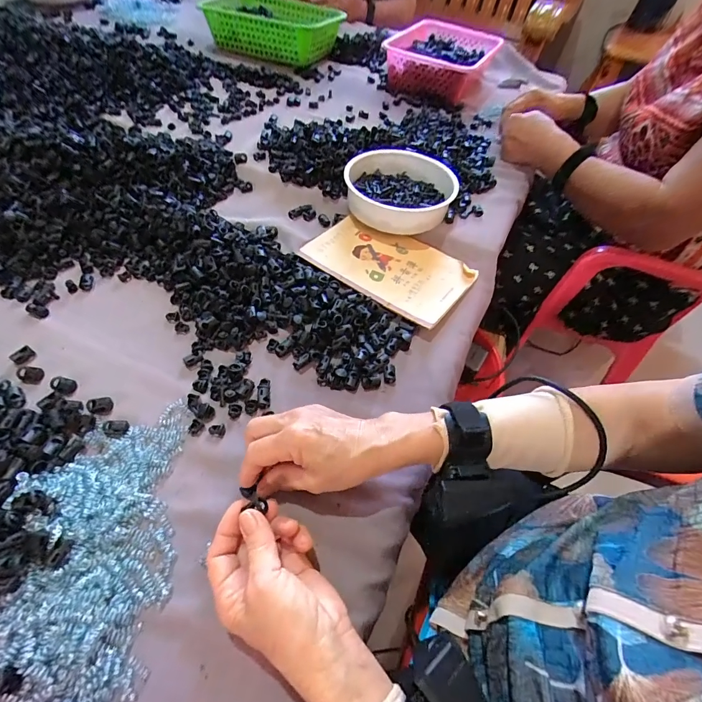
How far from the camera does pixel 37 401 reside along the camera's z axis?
35.3 centimetres

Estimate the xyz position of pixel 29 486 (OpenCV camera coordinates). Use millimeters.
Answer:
(-252, 107, 291)

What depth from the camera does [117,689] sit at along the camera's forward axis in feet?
0.77

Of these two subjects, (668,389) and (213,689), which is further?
(668,389)

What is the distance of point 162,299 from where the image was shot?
456 mm

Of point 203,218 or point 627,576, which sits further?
point 203,218

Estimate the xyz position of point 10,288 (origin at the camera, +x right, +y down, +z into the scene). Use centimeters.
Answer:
(-39.5, -7.2, 44.0)

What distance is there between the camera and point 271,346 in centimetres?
42.0

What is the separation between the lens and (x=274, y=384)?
15.68 inches

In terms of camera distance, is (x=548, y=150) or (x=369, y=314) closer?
(x=369, y=314)

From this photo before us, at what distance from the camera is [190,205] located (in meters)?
0.57

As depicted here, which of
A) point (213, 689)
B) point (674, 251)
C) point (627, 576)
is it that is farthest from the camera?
point (674, 251)

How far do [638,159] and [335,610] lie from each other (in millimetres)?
763

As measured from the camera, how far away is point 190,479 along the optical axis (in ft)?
1.06

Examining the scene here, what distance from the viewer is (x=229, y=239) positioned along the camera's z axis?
48.1cm

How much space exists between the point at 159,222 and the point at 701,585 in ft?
1.95

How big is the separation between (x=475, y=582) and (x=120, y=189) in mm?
638

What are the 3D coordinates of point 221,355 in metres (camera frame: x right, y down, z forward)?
(-0.142, 0.005, 0.412)

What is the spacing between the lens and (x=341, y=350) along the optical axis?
0.42 metres

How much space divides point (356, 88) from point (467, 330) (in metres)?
0.73

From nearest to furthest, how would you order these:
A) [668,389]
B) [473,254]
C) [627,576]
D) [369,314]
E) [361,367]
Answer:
[627,576]
[668,389]
[361,367]
[369,314]
[473,254]

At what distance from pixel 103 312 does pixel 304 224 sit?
29.4 centimetres

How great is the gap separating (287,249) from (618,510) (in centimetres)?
47.1
